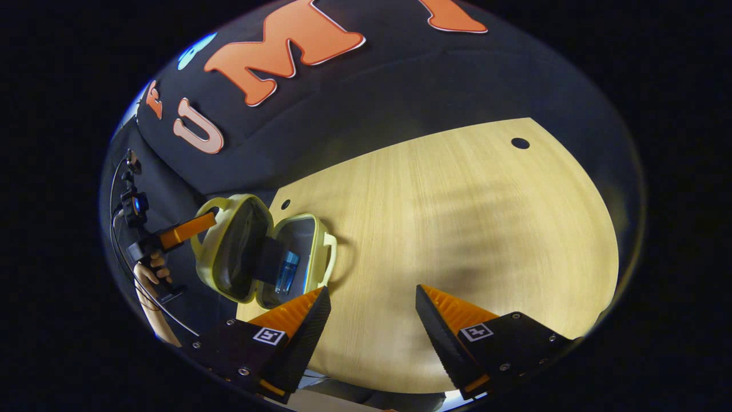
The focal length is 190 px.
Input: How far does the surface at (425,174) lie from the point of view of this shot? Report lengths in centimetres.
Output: Its depth is about 44.8 cm.
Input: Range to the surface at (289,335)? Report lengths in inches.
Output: The surface at (289,335) sits about 2.8 in away.
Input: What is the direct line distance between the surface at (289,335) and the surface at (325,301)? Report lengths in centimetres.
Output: Close to 6.2 cm.
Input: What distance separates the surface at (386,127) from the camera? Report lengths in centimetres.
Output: 48.5 cm from the camera.
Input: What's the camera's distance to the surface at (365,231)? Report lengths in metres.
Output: I'd estimate 0.437 m.
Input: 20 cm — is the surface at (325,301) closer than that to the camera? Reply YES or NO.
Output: YES
